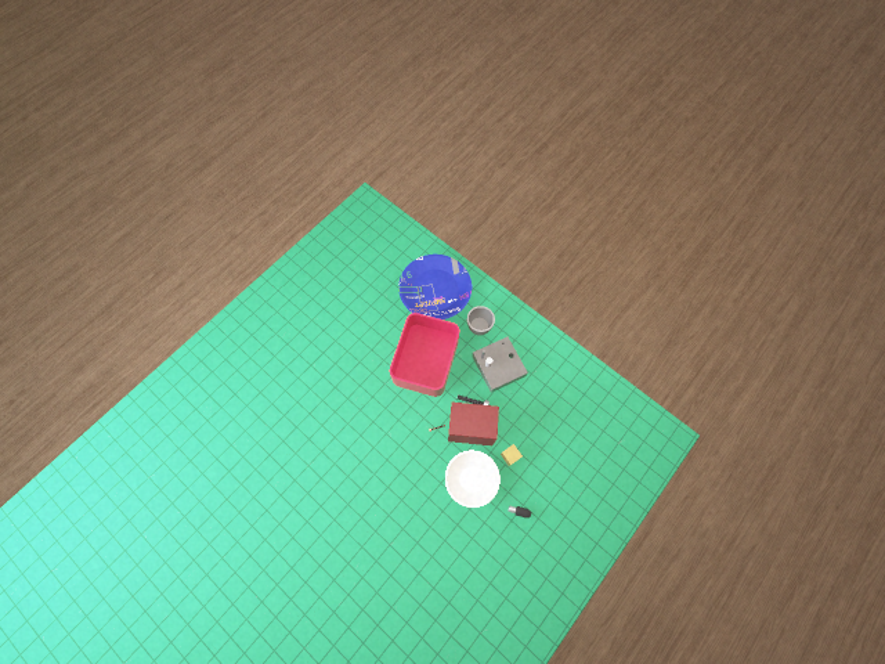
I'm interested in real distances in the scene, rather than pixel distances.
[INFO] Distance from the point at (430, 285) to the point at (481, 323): 0.134 m
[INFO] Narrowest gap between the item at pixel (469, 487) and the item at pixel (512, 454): 0.021 m
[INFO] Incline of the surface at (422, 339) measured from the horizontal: 0°
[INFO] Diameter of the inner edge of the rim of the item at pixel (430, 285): 0.142 m
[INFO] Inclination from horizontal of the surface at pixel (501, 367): 0°
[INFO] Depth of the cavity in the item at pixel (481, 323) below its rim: 0.038 m
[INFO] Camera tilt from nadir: 21°
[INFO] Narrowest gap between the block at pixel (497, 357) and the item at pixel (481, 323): 0.024 m
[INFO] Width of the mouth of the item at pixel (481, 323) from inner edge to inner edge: 0.048 m
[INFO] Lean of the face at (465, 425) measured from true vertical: 90°
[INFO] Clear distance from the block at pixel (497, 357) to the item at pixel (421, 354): 0.034 m
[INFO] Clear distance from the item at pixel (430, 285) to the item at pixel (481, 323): 0.019 m
